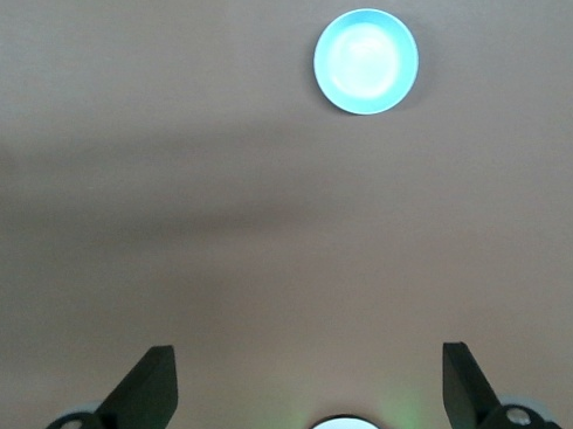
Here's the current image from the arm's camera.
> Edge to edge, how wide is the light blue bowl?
Around 12.5 cm.
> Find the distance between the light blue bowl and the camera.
Around 56.2 cm.
